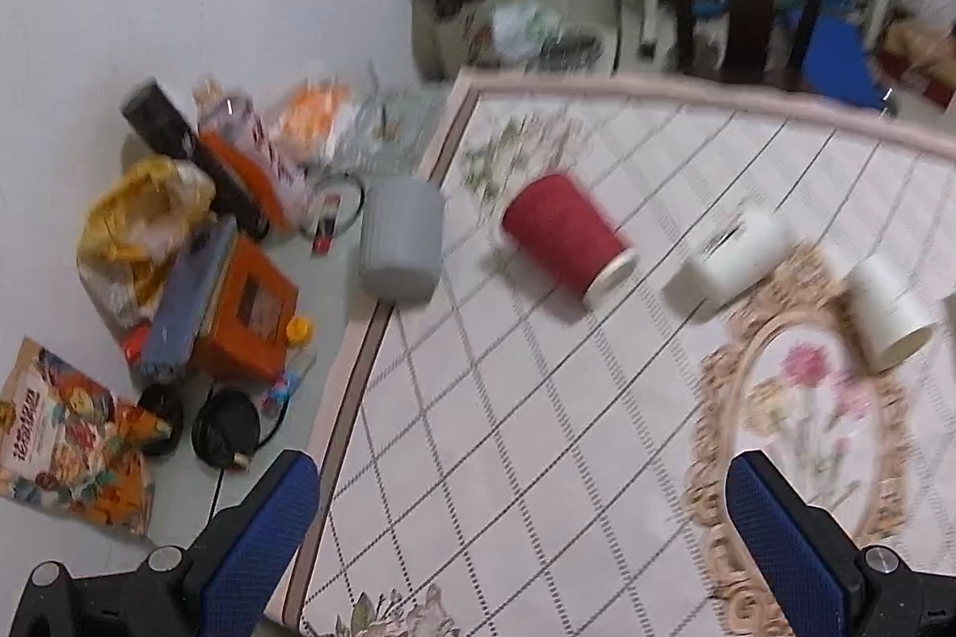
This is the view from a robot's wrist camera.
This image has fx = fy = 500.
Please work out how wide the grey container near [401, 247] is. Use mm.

79mm

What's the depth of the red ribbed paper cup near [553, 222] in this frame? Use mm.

Estimated at 425mm.

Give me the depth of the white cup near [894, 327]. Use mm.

The white cup near [894, 327] sits about 338mm away.

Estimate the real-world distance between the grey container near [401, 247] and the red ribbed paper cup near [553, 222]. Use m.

Best guess: 0.140m.

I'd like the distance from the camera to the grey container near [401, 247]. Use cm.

Depth: 44.2cm.

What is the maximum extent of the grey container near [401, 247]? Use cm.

I make the grey container near [401, 247] about 12.4cm.

